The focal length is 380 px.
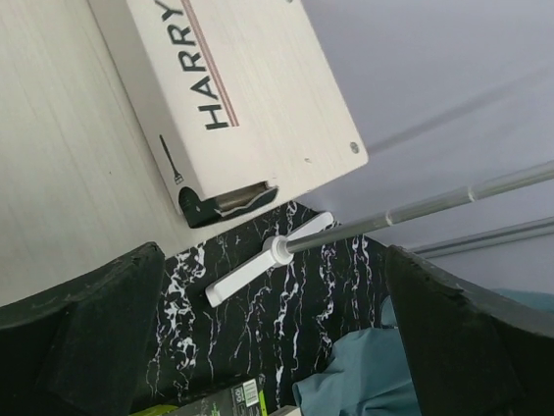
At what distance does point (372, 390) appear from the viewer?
0.768 m

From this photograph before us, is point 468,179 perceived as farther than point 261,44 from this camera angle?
Yes

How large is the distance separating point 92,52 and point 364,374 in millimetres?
760

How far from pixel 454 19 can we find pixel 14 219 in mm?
442

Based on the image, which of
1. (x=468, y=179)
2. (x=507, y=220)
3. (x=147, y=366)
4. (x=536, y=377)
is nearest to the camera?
(x=536, y=377)

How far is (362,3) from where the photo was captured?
396 mm

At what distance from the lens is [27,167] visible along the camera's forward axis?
171 mm

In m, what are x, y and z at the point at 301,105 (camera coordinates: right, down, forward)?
(0.021, -0.089, 0.330)

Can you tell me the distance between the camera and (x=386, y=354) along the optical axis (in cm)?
76.4

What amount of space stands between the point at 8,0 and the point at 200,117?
4.20 inches

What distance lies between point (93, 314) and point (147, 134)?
13.4 cm

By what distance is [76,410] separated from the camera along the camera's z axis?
8.7 centimetres

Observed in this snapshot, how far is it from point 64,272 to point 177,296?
42.9 centimetres

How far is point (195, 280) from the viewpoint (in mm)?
609

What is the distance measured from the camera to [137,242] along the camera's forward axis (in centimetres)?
19.5

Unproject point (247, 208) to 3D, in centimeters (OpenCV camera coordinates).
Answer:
(-1.6, 0.0, 21.4)

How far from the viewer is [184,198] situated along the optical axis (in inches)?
8.07

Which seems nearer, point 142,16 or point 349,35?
point 142,16

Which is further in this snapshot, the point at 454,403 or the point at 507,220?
the point at 507,220

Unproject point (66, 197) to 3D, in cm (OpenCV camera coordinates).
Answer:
(-9.8, -0.5, 17.8)

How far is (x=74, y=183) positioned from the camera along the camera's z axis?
7.18 inches

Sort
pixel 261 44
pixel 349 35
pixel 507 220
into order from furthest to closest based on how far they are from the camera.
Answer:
pixel 507 220 → pixel 349 35 → pixel 261 44

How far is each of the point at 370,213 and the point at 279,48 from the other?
584mm
